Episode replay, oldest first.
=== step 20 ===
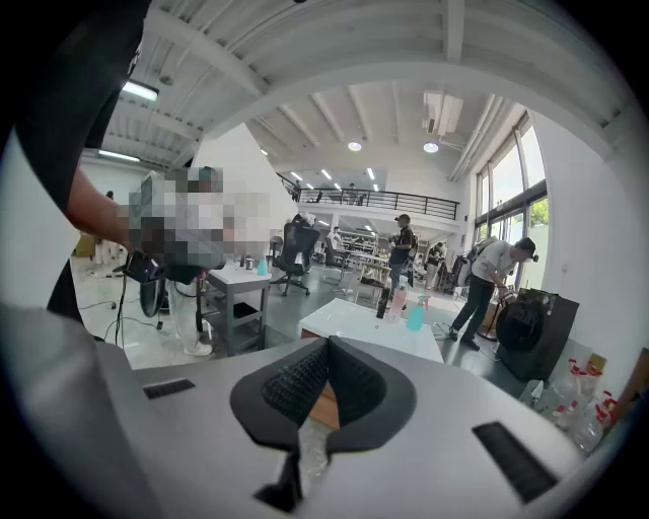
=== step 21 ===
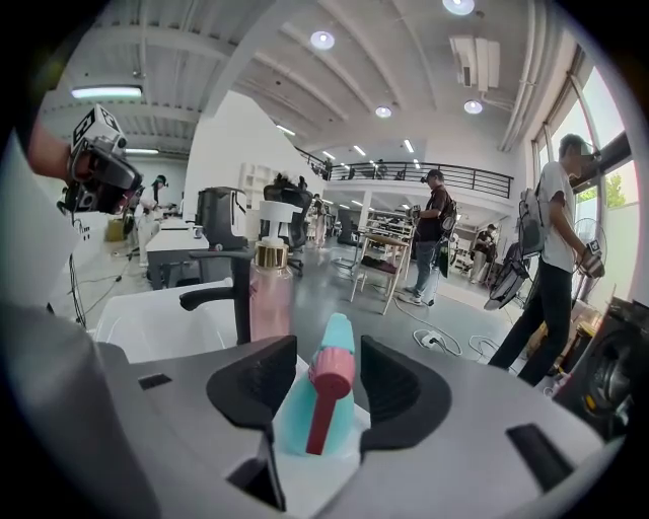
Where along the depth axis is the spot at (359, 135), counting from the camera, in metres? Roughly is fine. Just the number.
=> 6.2
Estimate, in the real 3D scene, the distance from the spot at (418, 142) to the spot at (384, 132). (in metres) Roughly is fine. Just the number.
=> 1.6
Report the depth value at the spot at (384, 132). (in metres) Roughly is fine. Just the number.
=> 5.5
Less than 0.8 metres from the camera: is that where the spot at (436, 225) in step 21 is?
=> no
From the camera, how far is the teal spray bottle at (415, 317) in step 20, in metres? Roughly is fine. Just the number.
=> 0.8
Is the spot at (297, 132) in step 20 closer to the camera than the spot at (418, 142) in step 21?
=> no
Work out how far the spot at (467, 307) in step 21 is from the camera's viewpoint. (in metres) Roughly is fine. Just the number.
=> 1.8
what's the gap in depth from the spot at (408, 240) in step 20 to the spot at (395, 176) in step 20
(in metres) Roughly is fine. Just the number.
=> 4.1
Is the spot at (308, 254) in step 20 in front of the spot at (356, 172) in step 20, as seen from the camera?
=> yes
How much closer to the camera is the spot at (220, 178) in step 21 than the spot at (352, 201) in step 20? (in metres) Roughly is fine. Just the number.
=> 4.4
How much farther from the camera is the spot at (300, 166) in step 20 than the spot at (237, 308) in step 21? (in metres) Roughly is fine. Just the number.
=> 8.0
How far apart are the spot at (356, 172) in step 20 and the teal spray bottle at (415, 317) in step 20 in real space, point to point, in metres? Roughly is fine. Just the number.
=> 8.4
